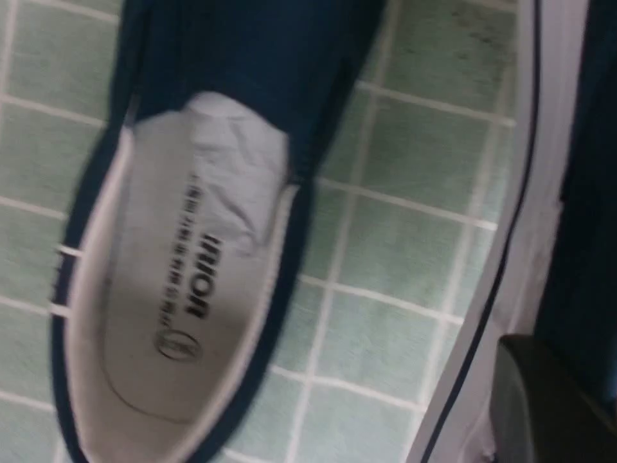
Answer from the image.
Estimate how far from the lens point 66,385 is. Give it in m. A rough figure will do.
0.18 m
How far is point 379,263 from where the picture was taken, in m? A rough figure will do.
0.24 m
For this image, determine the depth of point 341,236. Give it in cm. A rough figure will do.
24 cm
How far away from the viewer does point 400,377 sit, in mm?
248 mm
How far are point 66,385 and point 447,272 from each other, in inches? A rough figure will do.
6 in
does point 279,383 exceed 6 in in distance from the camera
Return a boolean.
True
